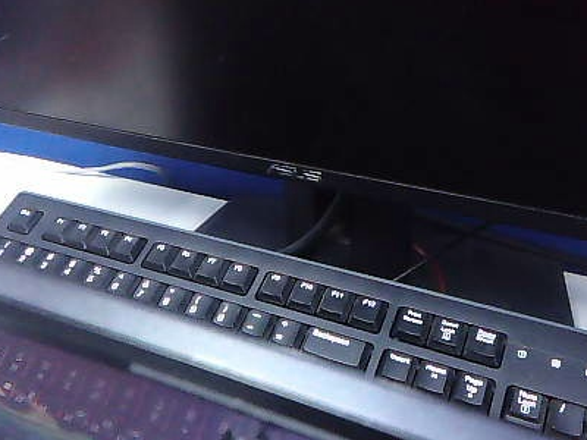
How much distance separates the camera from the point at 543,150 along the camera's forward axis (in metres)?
0.253

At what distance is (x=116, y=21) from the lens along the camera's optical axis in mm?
310

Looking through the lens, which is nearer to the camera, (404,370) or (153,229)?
(404,370)

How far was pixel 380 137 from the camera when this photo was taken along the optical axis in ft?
0.933

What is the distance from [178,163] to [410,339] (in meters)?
0.279

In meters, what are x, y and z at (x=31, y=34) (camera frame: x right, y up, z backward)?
(-0.135, 0.096, -0.343)

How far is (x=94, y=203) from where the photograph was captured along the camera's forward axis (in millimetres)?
564

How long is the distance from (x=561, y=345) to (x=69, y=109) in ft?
0.943

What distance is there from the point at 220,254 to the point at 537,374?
0.192m

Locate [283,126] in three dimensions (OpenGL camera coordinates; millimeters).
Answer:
(-4, 43, -306)

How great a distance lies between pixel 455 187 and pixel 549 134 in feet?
0.160

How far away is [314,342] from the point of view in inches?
14.34

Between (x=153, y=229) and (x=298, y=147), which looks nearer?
(x=298, y=147)

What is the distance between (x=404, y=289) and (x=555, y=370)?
0.284 feet

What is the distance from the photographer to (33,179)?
1.964 ft

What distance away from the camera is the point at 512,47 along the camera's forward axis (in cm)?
23.2

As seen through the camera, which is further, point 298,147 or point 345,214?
point 345,214

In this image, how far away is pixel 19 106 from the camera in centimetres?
38.8

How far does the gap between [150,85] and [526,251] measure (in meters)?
0.271

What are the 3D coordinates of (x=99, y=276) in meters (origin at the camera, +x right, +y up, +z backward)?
(-0.121, -0.035, -0.422)

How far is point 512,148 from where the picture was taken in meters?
0.259

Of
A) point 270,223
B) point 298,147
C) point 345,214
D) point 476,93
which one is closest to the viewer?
point 476,93

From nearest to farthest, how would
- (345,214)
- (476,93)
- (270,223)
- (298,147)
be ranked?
1. (476,93)
2. (298,147)
3. (345,214)
4. (270,223)
